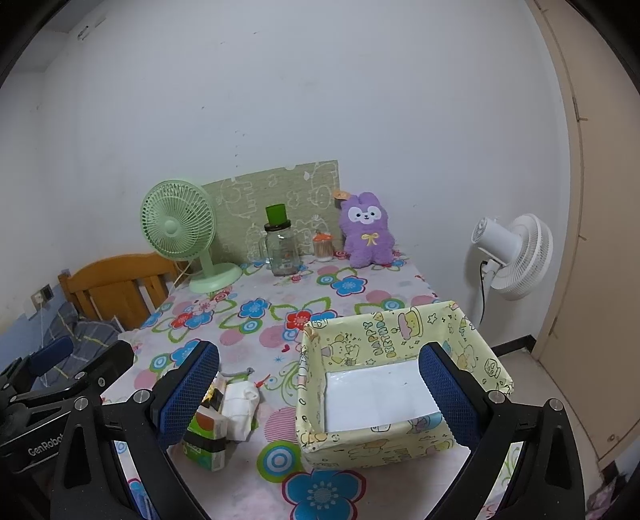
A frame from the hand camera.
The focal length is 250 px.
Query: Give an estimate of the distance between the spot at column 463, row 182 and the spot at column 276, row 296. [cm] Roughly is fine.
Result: It's about 69 cm.
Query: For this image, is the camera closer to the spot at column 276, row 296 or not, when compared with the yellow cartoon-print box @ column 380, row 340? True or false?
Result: false
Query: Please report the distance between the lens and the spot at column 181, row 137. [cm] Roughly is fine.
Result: I'd say 62 cm.
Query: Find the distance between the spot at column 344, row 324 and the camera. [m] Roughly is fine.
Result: Roughly 0.29 m from the viewpoint.
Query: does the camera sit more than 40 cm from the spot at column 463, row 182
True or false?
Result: true
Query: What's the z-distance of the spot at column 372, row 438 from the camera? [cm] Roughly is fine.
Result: It's 15 cm away.
